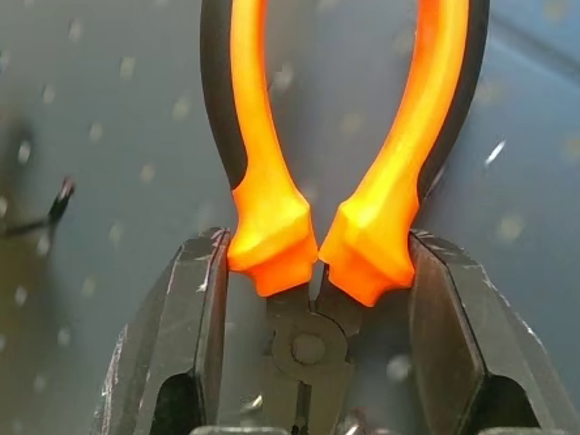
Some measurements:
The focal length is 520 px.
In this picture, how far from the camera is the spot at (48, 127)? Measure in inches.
~7.2 in
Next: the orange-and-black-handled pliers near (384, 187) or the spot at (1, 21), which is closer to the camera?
the orange-and-black-handled pliers near (384, 187)
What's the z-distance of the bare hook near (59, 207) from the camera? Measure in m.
~0.184 m
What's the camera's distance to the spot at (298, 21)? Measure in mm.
~145 mm
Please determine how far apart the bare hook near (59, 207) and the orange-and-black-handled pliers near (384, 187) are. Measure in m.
~0.128 m
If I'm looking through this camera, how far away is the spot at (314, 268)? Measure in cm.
~12.2 cm
